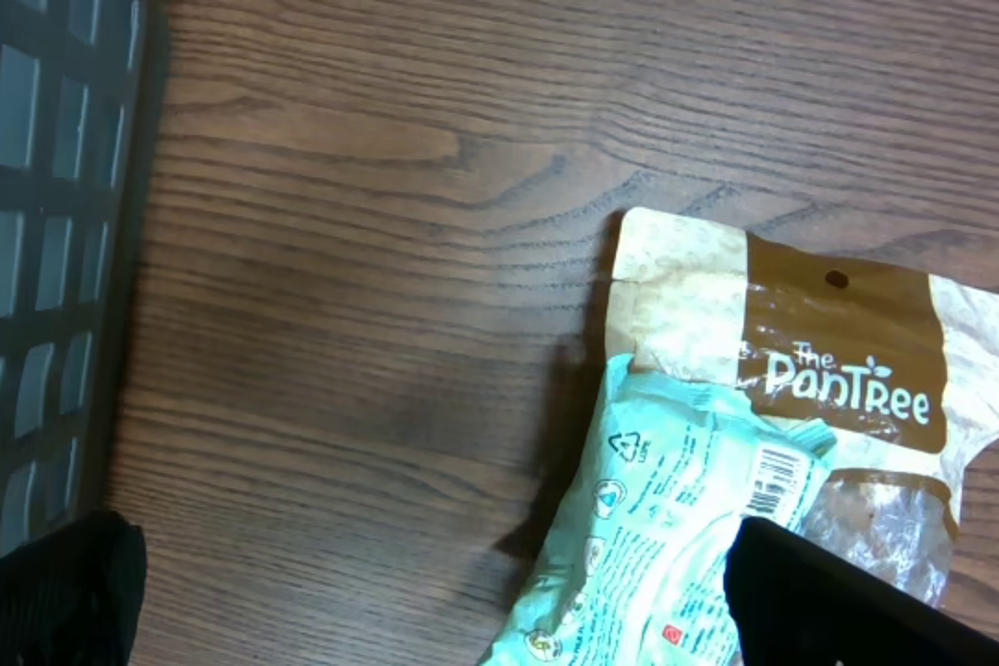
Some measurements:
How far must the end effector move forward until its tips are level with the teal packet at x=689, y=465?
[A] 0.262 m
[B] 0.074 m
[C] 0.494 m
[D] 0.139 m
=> [B] 0.074 m
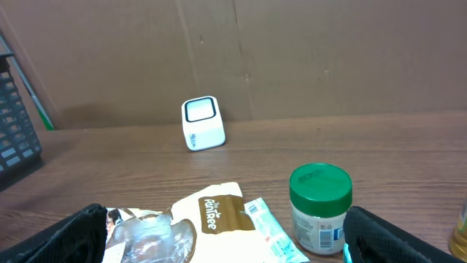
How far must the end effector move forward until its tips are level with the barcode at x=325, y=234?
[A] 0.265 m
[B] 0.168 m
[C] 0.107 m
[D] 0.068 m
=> [C] 0.107 m
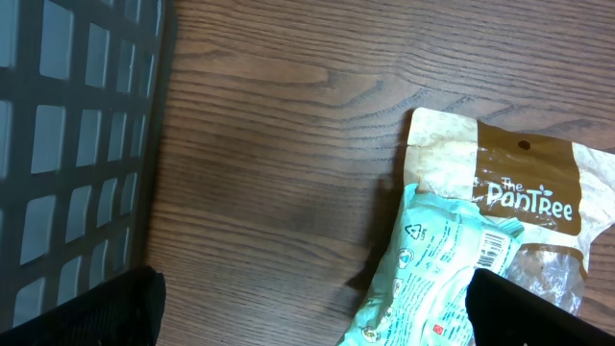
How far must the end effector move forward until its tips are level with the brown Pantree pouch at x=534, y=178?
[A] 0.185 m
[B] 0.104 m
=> [B] 0.104 m
